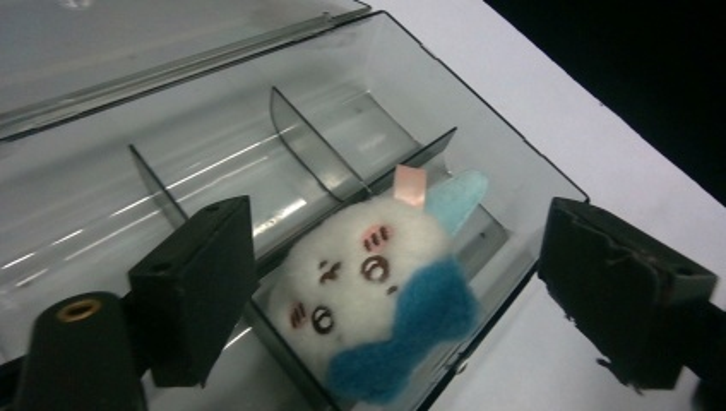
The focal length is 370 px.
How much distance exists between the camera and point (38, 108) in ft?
0.336

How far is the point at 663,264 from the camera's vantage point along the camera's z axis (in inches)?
2.44

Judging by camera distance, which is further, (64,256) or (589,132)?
(589,132)

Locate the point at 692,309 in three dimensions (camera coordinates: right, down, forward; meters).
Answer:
(0.054, 0.017, 0.061)

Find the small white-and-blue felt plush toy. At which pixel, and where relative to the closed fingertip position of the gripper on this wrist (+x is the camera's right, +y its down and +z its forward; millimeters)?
[377,300], offset (-6, 19, -11)

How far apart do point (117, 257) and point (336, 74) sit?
122 millimetres

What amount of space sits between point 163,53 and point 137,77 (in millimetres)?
78

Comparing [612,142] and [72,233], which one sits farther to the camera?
[612,142]

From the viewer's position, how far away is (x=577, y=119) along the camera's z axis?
25.4 cm

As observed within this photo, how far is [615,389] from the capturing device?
6.26 inches

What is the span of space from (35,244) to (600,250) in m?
0.162

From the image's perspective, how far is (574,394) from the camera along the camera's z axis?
15.3 centimetres

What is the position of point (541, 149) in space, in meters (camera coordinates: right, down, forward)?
(0.109, -0.034, 0.227)

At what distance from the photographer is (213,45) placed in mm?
193

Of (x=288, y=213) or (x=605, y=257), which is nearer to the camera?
(x=605, y=257)

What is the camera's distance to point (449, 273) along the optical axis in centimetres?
10.7

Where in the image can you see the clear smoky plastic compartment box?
[514, 154]

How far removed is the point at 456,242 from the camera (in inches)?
6.79

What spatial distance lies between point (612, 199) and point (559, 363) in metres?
0.116
